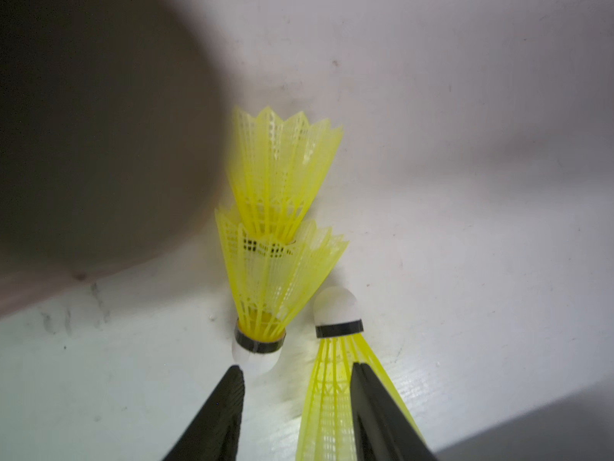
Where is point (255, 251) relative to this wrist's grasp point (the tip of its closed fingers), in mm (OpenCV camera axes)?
(-22, -40, 26)

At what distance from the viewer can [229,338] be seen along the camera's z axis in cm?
14.5

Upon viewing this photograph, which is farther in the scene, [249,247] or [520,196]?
[520,196]

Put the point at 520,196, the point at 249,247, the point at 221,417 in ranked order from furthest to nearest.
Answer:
the point at 520,196 > the point at 249,247 > the point at 221,417

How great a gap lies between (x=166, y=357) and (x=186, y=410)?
0.096 feet

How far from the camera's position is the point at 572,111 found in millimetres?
194

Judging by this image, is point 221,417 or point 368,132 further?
point 368,132

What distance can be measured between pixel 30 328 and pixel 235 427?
0.123 m

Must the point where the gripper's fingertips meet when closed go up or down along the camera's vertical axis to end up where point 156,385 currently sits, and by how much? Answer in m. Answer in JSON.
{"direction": "down", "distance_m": 0.028}

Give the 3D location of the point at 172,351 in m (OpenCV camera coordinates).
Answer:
(-0.073, 0.061, 0.138)

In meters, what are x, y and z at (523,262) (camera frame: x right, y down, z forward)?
(0.150, 0.021, 0.183)

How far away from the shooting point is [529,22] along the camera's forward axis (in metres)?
0.188

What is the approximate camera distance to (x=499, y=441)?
0.178 m

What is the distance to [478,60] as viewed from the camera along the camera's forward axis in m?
0.179

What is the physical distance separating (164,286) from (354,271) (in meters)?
0.108

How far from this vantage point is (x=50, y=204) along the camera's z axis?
0.127m

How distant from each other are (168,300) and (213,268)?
28 mm

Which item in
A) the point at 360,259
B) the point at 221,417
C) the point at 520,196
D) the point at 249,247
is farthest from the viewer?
the point at 520,196

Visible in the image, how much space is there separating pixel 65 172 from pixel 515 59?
0.290m

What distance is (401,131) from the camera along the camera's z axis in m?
0.165

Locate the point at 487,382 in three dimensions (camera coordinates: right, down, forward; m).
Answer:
(0.120, 0.095, 0.176)

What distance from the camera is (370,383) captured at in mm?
82

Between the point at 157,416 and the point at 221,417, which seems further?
the point at 157,416

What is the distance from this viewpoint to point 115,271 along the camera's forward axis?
133 mm

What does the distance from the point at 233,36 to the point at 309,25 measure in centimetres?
4.6

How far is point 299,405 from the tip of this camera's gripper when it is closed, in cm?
7.4

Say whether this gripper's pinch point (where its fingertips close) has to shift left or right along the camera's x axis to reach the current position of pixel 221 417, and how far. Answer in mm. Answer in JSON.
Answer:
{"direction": "left", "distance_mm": 21}
